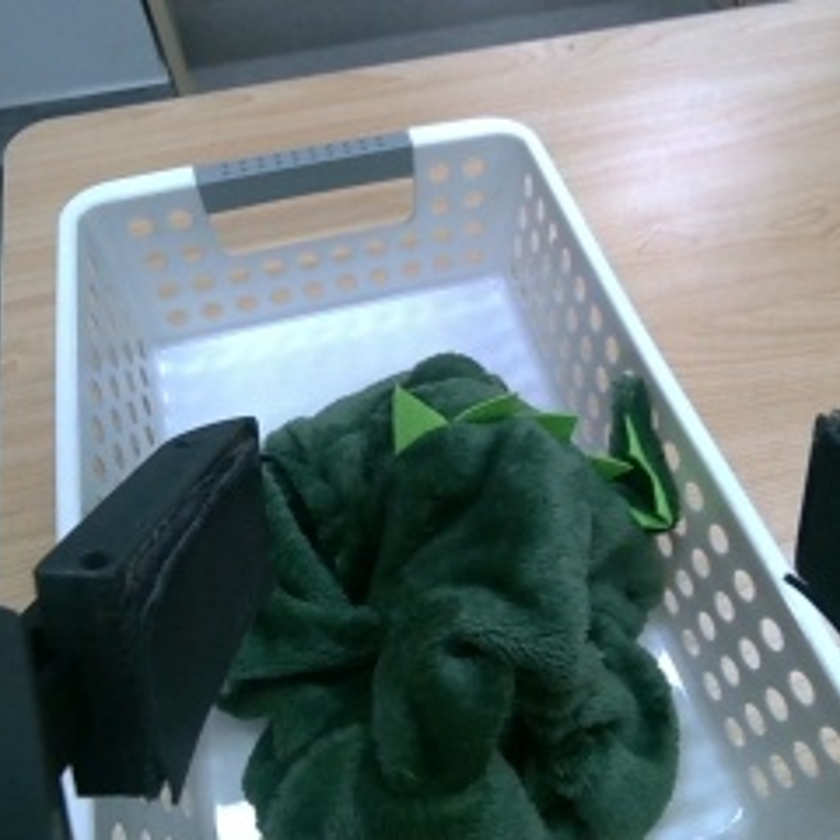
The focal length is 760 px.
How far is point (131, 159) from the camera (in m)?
0.394
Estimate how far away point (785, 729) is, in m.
0.197
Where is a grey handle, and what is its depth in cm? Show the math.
Pixel: (278, 176)
Edge pixels: (199, 191), (409, 153)
Apparent size = √((409 − 199)² + (191 − 153)²) = 213 px
Actual size ≈ 7.8 cm
Distance = focal length × actual size ÷ apparent size = 760 × 7.8 ÷ 213 = 27.8 cm
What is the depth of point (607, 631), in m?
0.221
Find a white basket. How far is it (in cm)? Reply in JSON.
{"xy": [211, 334], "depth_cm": 32.0}
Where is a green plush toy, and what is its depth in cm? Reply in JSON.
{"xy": [453, 680], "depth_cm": 15.3}
